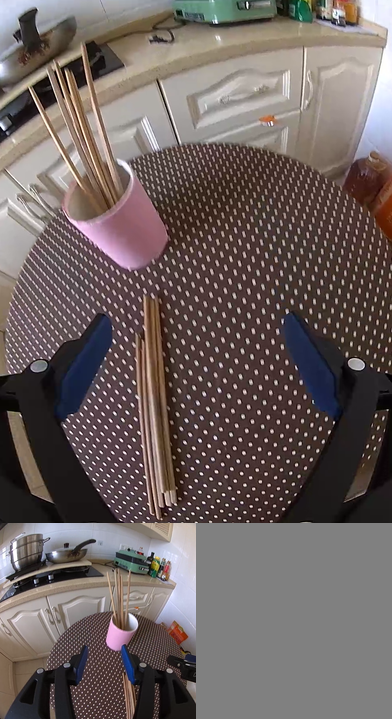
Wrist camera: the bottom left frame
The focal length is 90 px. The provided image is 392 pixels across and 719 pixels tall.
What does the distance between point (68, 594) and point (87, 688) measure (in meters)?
0.449

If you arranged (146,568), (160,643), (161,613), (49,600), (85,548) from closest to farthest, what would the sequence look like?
1. (160,643)
2. (49,600)
3. (146,568)
4. (85,548)
5. (161,613)

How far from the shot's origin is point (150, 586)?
0.621 metres

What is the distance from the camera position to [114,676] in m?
0.238

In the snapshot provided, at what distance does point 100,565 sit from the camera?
75.9cm

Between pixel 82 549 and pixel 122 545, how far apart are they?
64.9cm

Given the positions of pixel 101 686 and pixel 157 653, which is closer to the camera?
pixel 101 686

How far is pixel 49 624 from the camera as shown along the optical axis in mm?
579

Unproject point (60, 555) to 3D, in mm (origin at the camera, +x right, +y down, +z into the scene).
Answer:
(-239, -398, 430)

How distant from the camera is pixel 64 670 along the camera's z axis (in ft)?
0.222

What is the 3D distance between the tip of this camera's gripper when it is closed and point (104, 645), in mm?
191

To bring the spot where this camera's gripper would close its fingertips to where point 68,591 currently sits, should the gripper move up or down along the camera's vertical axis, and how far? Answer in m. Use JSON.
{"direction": "up", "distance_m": 0.195}

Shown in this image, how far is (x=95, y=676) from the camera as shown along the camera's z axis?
0.238 meters

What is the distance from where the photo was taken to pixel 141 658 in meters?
0.281

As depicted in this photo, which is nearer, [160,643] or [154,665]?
[154,665]

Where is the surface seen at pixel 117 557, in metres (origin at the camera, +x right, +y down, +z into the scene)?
(0.176, -0.618, 0.724)

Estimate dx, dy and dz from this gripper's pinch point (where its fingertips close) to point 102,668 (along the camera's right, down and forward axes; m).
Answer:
(0.004, 0.105, 0.129)

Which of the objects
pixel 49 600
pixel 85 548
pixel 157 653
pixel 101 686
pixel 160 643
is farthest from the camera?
pixel 85 548

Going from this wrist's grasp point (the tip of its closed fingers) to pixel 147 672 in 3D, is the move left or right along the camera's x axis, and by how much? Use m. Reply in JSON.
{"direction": "right", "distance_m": 0.033}

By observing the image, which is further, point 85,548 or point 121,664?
point 85,548

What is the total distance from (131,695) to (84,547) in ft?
3.690

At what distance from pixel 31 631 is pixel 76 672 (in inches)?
26.77

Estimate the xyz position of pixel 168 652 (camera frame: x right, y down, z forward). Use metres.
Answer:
(0.297, 0.133, 0.292)

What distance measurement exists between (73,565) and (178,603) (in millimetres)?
1091

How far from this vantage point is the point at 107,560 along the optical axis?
892 mm

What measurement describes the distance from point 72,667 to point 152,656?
0.318 meters

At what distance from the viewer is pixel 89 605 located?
590 millimetres
